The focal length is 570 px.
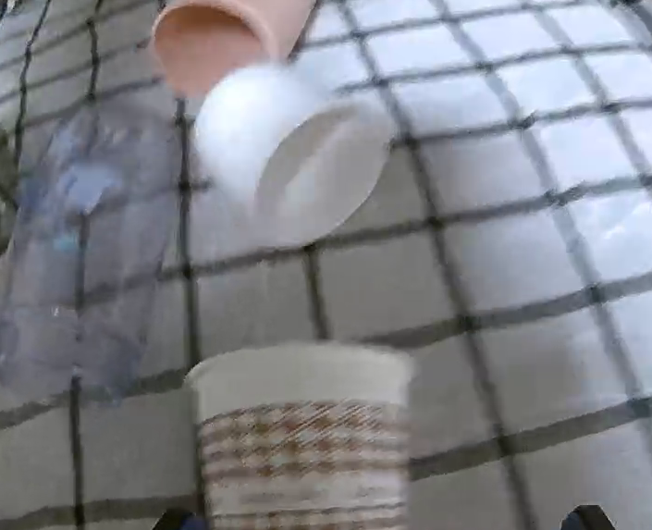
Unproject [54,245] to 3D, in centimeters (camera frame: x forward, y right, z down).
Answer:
(19.6, -10.1, -1.1)

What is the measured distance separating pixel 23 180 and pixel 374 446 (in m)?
0.283

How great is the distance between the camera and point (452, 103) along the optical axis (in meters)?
0.296

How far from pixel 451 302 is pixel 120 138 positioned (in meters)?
0.155

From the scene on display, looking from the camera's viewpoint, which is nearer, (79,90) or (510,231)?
(510,231)

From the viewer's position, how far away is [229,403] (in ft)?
0.506

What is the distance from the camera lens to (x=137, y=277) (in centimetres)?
21.7

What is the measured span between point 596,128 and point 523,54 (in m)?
0.071

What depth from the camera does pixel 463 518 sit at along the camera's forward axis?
7.26 inches

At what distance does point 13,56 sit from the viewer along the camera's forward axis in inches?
16.18

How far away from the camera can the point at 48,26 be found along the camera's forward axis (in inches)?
16.81

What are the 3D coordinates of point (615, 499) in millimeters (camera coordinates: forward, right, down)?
(178, 107, 84)

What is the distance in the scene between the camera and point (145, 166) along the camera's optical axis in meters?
0.229

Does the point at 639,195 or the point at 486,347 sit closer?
the point at 486,347

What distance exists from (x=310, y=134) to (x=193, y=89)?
0.132 metres

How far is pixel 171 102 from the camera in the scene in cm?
33.0

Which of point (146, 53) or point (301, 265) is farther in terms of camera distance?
point (146, 53)

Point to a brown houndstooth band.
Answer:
(307, 515)
